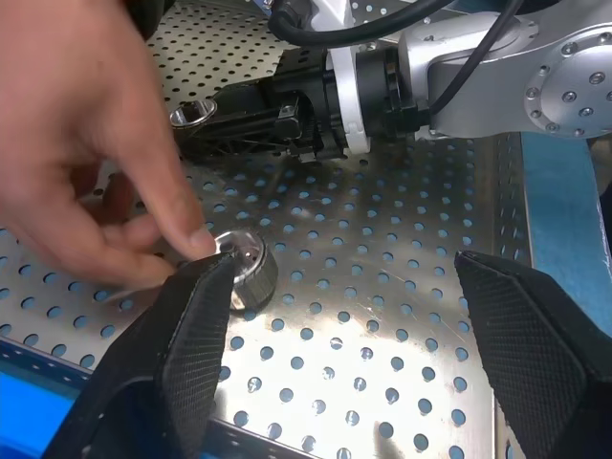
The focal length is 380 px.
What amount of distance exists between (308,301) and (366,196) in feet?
0.27

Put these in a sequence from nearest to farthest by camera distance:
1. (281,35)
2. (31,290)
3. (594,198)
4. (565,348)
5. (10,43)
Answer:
(565,348), (10,43), (281,35), (31,290), (594,198)

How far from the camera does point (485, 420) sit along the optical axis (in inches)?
6.22

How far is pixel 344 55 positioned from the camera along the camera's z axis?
184 millimetres

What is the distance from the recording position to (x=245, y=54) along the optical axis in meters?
0.34

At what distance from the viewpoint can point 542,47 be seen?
0.15m

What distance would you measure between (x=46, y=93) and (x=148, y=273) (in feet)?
0.28

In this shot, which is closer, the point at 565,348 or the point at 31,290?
the point at 565,348

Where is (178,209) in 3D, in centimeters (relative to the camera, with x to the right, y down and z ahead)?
(-5.4, -1.0, 15.5)

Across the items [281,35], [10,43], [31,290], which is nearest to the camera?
[10,43]

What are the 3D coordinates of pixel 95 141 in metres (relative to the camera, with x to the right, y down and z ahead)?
(-0.079, -0.034, 0.137)

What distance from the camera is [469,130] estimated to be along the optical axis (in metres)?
0.20

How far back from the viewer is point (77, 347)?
167 millimetres

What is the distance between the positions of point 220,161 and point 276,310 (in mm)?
119

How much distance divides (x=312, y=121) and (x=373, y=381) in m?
0.14

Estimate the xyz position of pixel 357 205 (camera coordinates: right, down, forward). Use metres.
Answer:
(0.031, -0.017, 0.231)

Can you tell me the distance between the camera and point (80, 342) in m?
0.17

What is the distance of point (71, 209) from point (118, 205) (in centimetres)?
5.4

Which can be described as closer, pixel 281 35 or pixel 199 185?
pixel 281 35

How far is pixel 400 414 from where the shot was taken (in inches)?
6.20

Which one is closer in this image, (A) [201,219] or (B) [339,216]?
(A) [201,219]

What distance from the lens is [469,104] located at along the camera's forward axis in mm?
186

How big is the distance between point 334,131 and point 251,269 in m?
0.09
